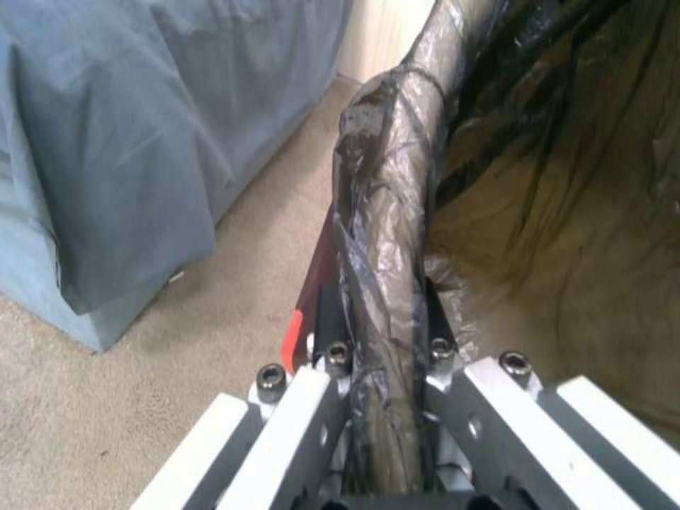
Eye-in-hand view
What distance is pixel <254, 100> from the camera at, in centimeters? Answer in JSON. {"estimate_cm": 39.9}
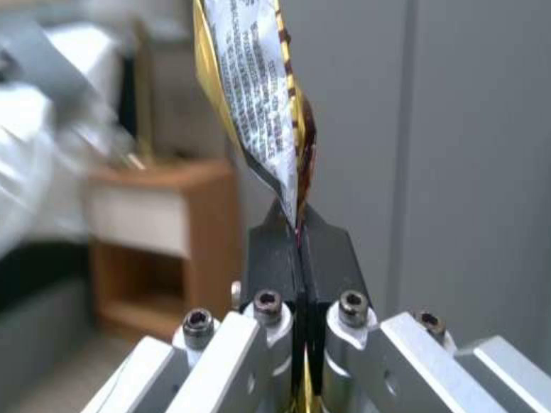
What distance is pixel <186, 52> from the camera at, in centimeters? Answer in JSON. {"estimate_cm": 89.9}
